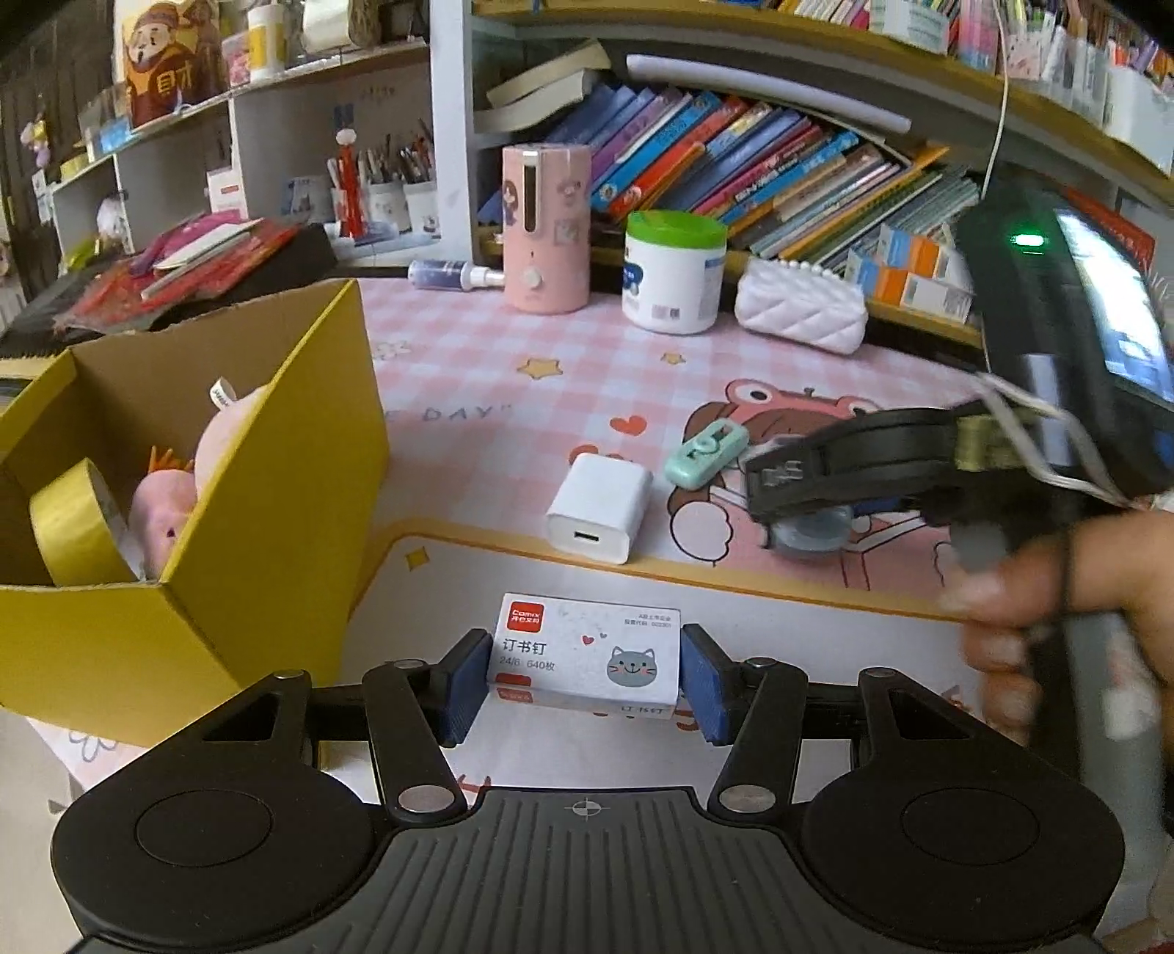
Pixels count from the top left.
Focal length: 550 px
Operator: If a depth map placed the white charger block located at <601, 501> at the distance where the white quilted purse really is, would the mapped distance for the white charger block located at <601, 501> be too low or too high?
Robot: Too high
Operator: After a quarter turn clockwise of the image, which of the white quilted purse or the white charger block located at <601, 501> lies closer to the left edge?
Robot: The white charger block
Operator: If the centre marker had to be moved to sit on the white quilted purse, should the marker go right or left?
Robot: Right
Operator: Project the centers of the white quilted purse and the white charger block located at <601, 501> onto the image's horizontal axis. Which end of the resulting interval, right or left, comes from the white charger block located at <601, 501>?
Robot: Left
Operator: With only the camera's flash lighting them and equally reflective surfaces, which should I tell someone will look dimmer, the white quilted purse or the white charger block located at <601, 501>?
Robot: The white quilted purse
